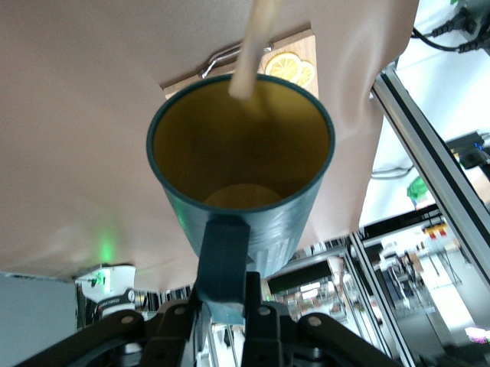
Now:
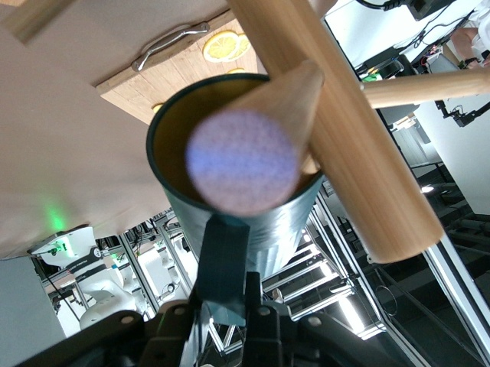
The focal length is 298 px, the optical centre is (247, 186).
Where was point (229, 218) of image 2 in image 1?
moved
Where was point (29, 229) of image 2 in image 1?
[79, 247]
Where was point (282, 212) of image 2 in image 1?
moved
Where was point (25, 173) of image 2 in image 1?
[88, 173]
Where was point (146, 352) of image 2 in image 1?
on the gripper
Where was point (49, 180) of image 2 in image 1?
[106, 189]
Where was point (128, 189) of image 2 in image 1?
[177, 232]
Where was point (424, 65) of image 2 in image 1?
out of view
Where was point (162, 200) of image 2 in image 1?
hidden
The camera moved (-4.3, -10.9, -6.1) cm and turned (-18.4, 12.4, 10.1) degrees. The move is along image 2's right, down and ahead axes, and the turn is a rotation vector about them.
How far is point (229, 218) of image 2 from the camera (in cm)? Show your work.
In image 1: it moved, so can't triangulate
Depth by eye ≈ 11.0 cm
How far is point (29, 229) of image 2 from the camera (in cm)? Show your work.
In image 1: (79, 247)
Lens distortion: small
Without the rotation = (79, 247) rotated by (18.4, -12.4, -10.1) degrees = (-4, 191)
Shift in y = 191 - 229 = -38 px
Pixels from centre = 191 - 186 = 5 px
Depth = (focal length × move down - pixels from centre × move ahead) / shift = (298 × (-10.9) - 5 × (-6.1)) / (-38) = (-3248.2 - (-30.5)) / (-38) = -3217.7 / (-38) = 84.7 cm
